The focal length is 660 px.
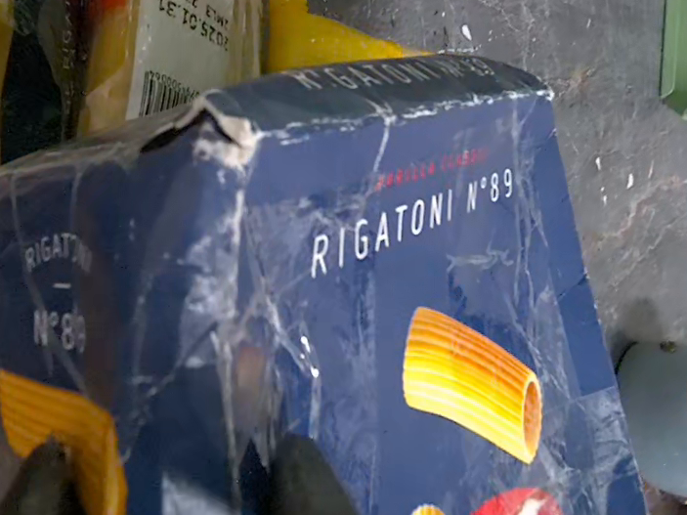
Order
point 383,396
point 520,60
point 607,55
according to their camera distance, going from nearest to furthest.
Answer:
point 383,396, point 520,60, point 607,55

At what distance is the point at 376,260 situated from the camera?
0.110 meters

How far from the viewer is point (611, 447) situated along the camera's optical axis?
0.196 metres

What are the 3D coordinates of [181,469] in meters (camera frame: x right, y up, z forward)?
(-0.018, -0.021, 0.074)

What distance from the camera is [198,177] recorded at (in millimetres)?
71

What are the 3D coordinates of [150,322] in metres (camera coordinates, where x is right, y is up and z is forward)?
(-0.021, -0.007, 0.072)

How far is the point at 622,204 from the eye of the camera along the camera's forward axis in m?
0.510

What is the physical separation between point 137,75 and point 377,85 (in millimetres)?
58

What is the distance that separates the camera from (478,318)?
144mm

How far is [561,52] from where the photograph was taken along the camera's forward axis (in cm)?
43.7

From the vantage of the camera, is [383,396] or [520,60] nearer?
[383,396]

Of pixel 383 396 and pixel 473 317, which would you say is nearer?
pixel 383 396

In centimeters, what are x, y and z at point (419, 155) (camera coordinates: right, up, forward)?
(1.2, 1.7, 11.9)

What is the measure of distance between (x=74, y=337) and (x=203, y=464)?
21 mm

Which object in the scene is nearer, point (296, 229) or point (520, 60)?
point (296, 229)

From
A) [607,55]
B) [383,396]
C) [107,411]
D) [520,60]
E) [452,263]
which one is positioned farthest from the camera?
[607,55]

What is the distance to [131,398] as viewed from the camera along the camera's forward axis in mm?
73

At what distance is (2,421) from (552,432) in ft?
0.400

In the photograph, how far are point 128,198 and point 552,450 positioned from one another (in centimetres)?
12.7

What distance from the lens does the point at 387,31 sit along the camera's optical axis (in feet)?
1.047

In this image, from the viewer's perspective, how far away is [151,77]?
0.468ft

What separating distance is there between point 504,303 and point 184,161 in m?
0.100

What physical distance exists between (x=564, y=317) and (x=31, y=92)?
0.134m
